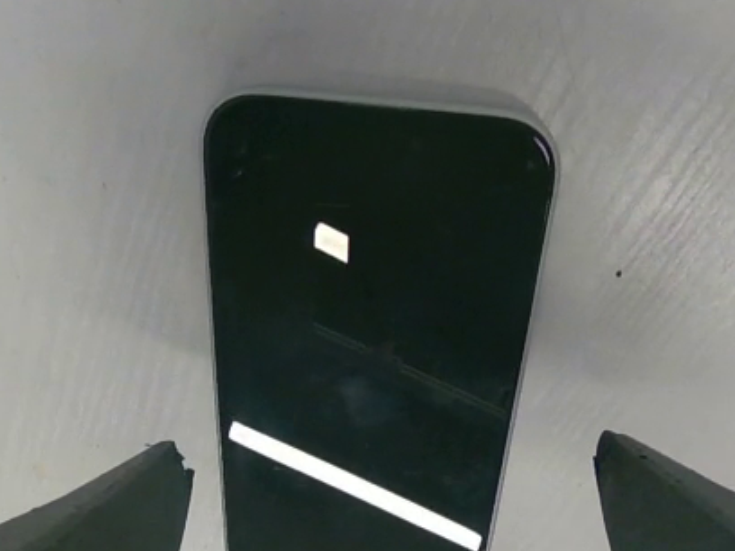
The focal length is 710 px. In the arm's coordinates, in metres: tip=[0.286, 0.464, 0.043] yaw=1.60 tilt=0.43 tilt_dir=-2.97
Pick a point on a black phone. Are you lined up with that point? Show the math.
Black phone: at (375, 355)
Going straight down, the gripper lands at: (397, 398)
Offset right in the picture ≈ -0.005 m
Offset up in the picture ≈ 0.011 m
Picture right, in the arm's axes = (cos(yaw), sin(yaw)) = (cos(1.60), sin(1.60)) = (-0.029, 1.000)
Picture up, in the arm's axes = (-sin(yaw), cos(yaw)) = (-1.000, -0.029)
Move = offset right * picture right + offset up * picture up = -0.005 * (-0.029, 1.000) + 0.011 * (-1.000, -0.029) = (-0.011, -0.005) m
Target = tip + move = (0.286, 0.464) + (-0.011, -0.005) = (0.275, 0.459) m
Distance to move = sqrt((-0.011)^2 + (-0.005)^2) = 0.012 m
Lined up (within 0.02 m)? 0.012 < 0.02, so yes
